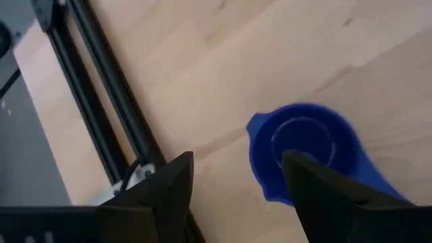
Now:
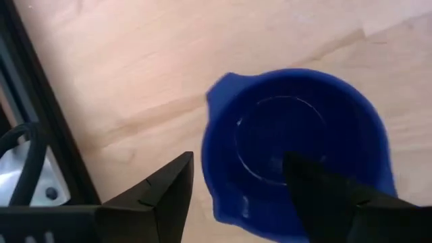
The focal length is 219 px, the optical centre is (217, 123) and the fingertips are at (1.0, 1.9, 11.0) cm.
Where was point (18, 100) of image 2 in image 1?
[136, 144]
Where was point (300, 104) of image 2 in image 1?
[309, 123]
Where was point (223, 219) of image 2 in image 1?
[271, 199]
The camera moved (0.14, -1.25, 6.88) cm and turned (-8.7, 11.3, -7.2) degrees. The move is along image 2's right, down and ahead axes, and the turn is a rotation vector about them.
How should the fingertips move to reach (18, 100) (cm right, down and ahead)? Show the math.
Same point in image 1: (136, 144)
Lens distortion: small
Corrected for the turn = (136, 144) rotated by (8.7, -11.3, 7.2) degrees = (82, 97)
Disparity in x = 82 - 18 = 64 px
Pixels from centre = 82 - 217 = -135 px
Depth = (focal length * move right - pixels from centre * move ahead) / disparity = (219 * 0.14 - (-135) * 6.88) / 64 = (30.66 - (-928.8)) / 64 = 959.46 / 64 = 15.0 cm
Right of the camera ~ -13.8 cm
Down from the camera ~ -1.6 cm
Offset = (right, down, depth) - fingertips = (-13.8, -1.6, 15.0) - (1.0, 1.9, 11.0) = (-14.8, -3.5, 4.0) cm
Between the fingers? no
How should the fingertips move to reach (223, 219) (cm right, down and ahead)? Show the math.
Same point in image 1: (271, 199)
Lens distortion: small
Corrected for the turn = (271, 199) rotated by (8.7, -11.3, 7.2) degrees = (218, 165)
Disparity in y = 165 - 219 = -54 px
Pixels from centre = 165 - 123 = 42 px
Depth = (focal length * move down - pixels from centre * move ahead) / disparity = (219 * (-1.25) - 42 * 6.88) / (-54) = (-273.75 - 288.96) / (-54) = -562.71 / (-54) = 10.4 cm
Right of the camera = (x - centre x) * depth / focal length = (223 - 217) * 10.4 / 219 = 0.3 cm
Down from the camera = (y - centre y) * depth / focal length = (219 - 123) * 10.4 / 219 = 4.6 cm
Offset = (right, down, depth) - fingertips = (0.3, 4.6, 10.4) - (1.0, 1.9, 11.0) = (-0.7, 2.7, -0.6) cm
Between the fingers? no
